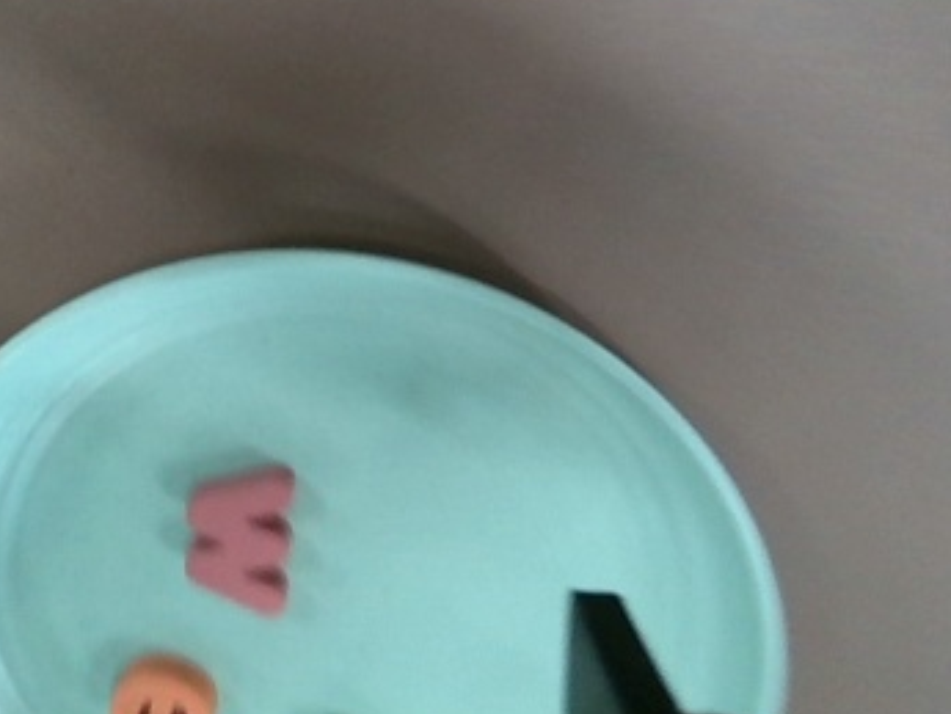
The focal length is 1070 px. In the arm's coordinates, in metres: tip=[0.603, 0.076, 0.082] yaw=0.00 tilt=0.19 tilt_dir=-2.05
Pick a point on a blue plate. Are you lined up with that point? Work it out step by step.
Blue plate: at (489, 464)
Spot straight below the gripper: (322, 405)
Error right in the image ≈ 0.036 m
Error up in the image ≈ -0.014 m
Image right, in the arm's axes = (cos(yaw), sin(yaw)) = (cos(0.00), sin(0.00)) = (1.000, 0.000)
Image up, in the arm's axes = (-sin(yaw), cos(yaw)) = (0.000, 1.000)
Move = error right × image right + error up × image up = 0.036 × (1.000, 0.000) + (-0.014) × (0.000, 1.000) = (0.036, -0.014) m
New position = tip + move = (0.603, 0.076) + (0.036, -0.014) = (0.639, 0.062) m
Distance to move = √(0.036² + (-0.014)²) = 0.039 m
Lined up (within 0.02 m)? 0.039 ≥ 0.02, so no
